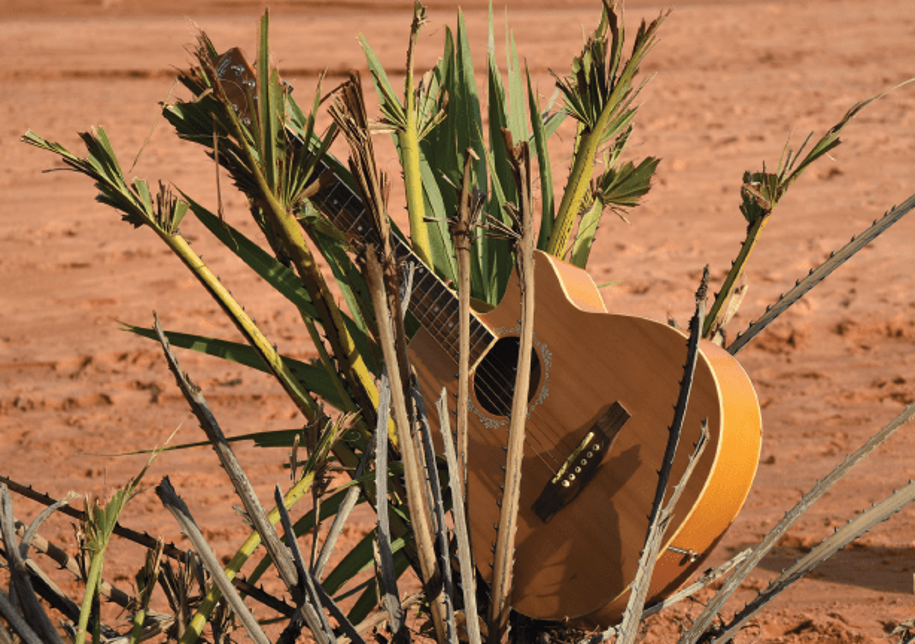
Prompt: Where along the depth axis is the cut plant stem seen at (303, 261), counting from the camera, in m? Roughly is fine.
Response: 1.50 m

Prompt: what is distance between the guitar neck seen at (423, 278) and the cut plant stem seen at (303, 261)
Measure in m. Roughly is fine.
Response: 0.26 m

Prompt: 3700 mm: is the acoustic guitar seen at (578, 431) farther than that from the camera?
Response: no

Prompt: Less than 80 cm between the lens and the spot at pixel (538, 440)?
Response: no

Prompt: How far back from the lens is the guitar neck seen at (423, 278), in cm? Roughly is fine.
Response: 172 cm

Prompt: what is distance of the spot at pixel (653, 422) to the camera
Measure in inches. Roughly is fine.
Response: 66 in

